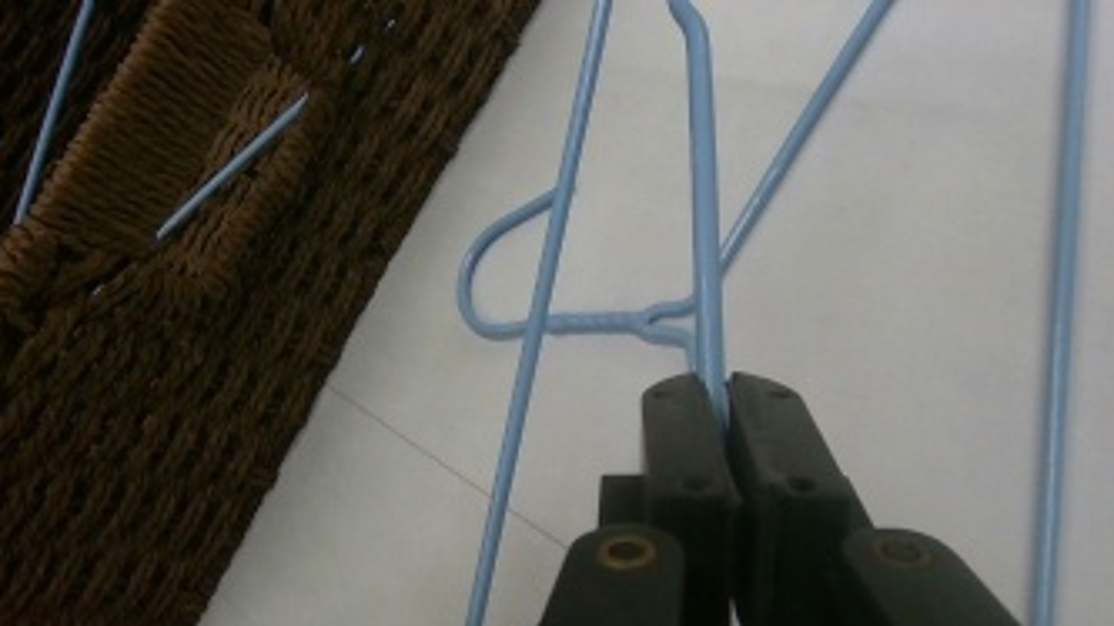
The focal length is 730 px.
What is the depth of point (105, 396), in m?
0.232
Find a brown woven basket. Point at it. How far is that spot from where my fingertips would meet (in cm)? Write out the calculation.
Where the fingertips would meet: pixel (704, 456), depth ≈ 11.2 cm
Brown woven basket: pixel (138, 353), depth ≈ 23.5 cm
Ahead = object depth − fingertip depth = 23.5 − 11.2 = 12.3 cm
Right of the fingertips ≈ -17.4 cm
Down from the fingertips ≈ -2.4 cm
Distance = √(ahead² + right² + down²) = √(12.3² + (-17.4)² + (-2.4)²) = 21.4 cm
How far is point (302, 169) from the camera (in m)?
0.250
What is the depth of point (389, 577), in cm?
25.2
